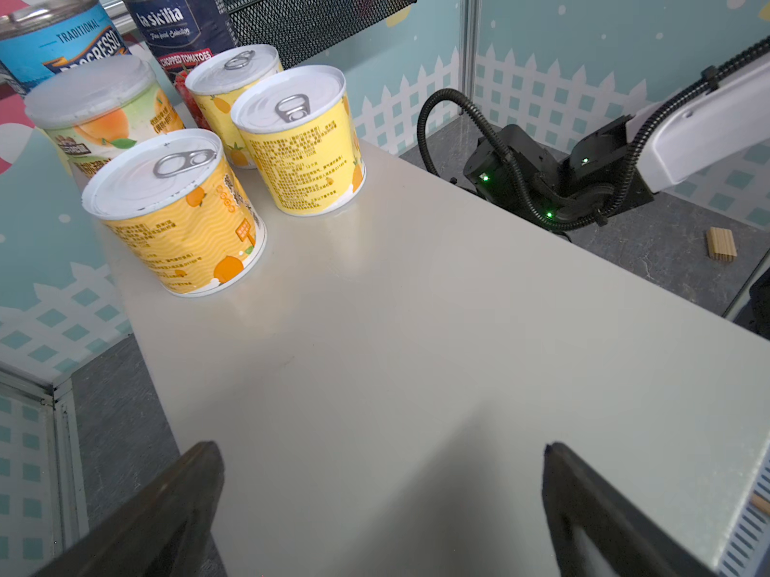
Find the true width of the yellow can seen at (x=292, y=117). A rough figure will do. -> roughly 0.07 metres
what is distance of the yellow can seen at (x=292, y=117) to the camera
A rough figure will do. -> roughly 0.19 metres
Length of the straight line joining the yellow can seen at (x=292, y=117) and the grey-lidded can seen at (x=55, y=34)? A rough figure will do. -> roughly 0.18 metres
